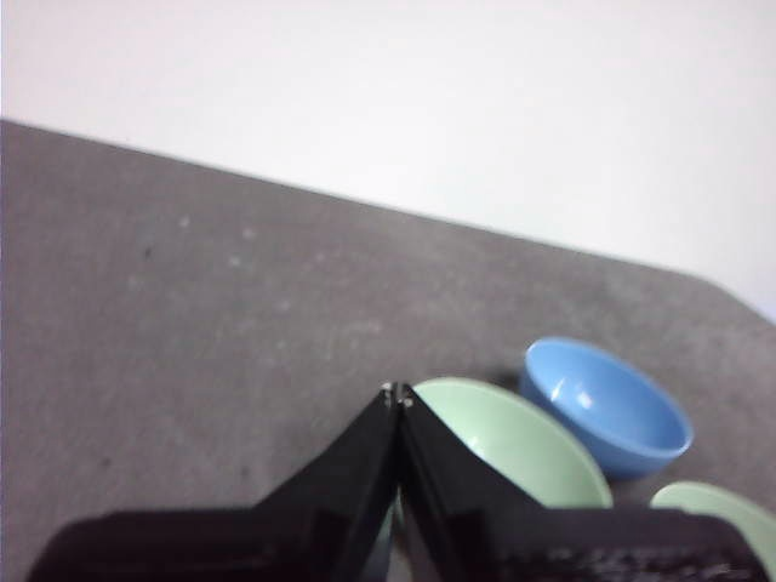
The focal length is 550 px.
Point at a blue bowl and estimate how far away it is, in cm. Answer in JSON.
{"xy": [608, 406], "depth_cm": 49.7}
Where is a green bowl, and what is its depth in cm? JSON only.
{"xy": [521, 443], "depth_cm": 38.0}
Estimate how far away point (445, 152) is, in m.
0.835
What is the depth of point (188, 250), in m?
0.533
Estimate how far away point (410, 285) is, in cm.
63.4
